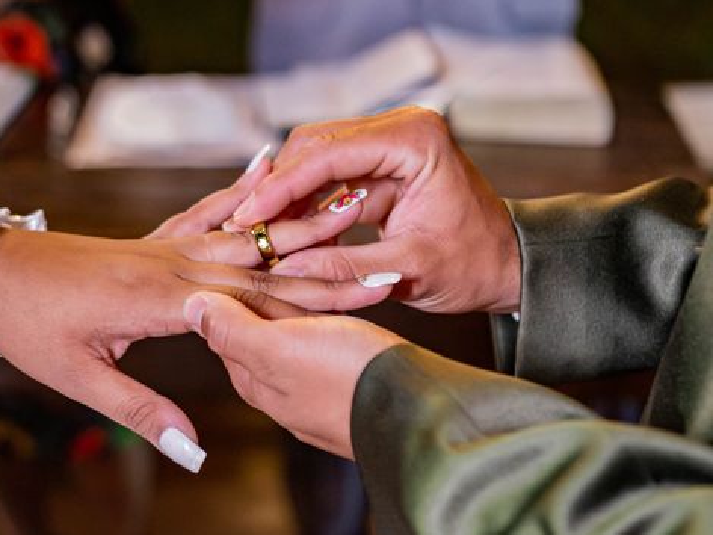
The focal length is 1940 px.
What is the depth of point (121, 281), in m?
1.091
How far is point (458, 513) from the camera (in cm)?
91.3
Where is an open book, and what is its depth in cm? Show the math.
Position in the image: (343, 92)
Edges: (80, 124), (597, 79)
Size in pixels = √((597 - 80)² + (124 - 79)²) = 519 px
True size ≈ 40.0 cm
Distance from the camera = focal length × true size / size in pixels = 1940 × 40.0 / 519 = 149.5 cm
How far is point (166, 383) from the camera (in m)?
1.368
